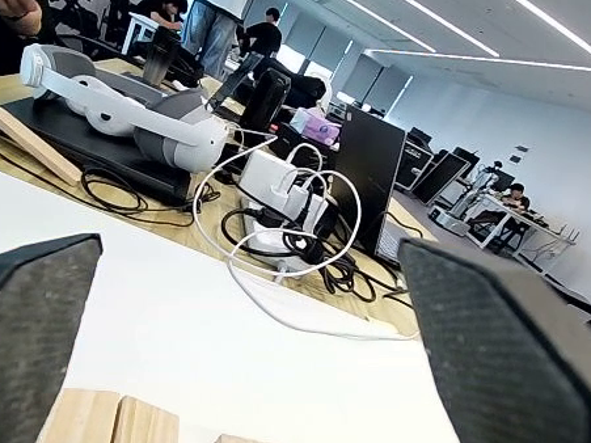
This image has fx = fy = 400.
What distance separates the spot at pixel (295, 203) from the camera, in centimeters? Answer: 59.7
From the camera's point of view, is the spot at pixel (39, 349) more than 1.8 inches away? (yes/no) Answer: Yes
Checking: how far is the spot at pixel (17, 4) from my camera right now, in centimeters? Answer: 71.1
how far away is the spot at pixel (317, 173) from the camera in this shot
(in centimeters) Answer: 60.6
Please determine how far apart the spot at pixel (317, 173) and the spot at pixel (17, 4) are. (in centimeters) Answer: 65.8
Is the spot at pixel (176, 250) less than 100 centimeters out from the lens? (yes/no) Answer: Yes
